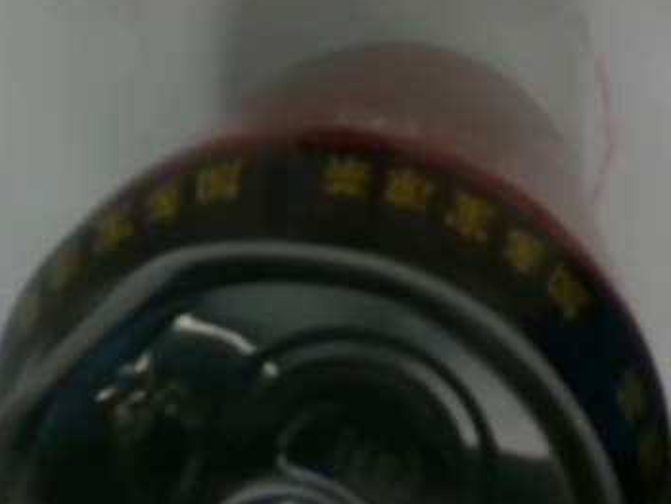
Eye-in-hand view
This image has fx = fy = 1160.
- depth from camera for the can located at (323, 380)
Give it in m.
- approximately 0.091 metres
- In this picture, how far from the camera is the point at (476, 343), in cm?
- approximately 9.0 centimetres
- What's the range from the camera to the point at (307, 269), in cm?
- approximately 9.0 centimetres
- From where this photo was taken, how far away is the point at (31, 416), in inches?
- approximately 3.7 inches
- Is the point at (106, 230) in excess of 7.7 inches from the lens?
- no
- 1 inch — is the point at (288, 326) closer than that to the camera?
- no
